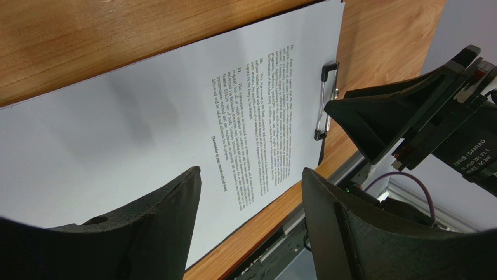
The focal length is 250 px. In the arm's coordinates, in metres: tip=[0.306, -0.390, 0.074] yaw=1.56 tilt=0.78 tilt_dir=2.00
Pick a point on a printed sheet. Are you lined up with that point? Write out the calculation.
Printed sheet: pixel (145, 116)
Spot straight below the gripper: (197, 134)
Offset right in the image ≈ -0.033 m
Offset up in the image ≈ 0.027 m
Image right, in the arm's axes = (cos(yaw), sin(yaw)) = (cos(1.56), sin(1.56)) = (0.011, 1.000)
Image up, in the arm's axes = (-sin(yaw), cos(yaw)) = (-1.000, 0.011)
Move = offset right × image right + offset up × image up = -0.033 × (0.011, 1.000) + 0.027 × (-1.000, 0.011) = (-0.027, -0.033) m
Target = tip + move = (0.306, -0.390) + (-0.027, -0.033) = (0.279, -0.423) m
Length of the move = √((-0.027)² + (-0.033)²) = 0.043 m
Lined up (within 0.02 m)? 0.043 ≥ 0.02, so no
